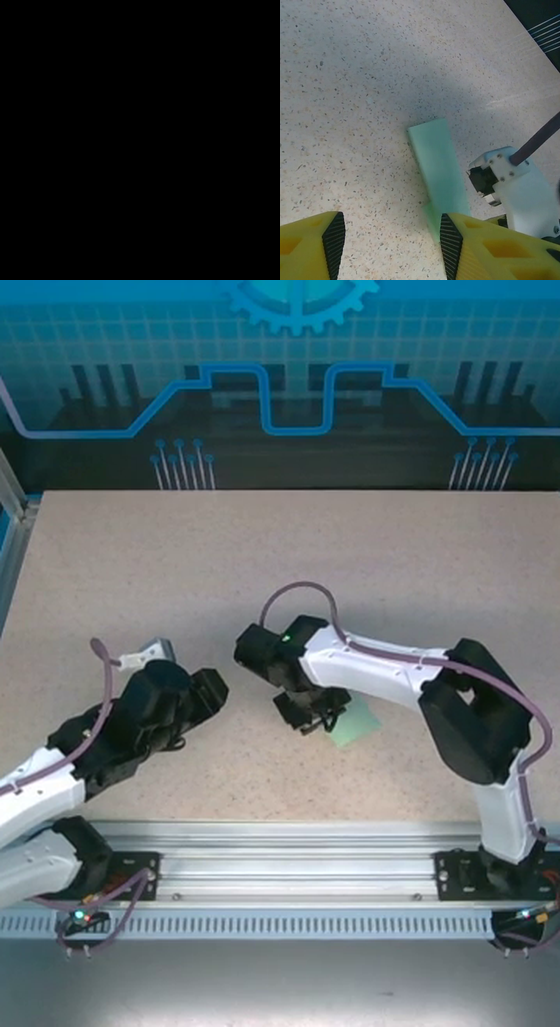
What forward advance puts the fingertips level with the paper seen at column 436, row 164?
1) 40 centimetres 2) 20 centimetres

2

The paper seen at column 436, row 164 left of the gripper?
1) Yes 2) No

2

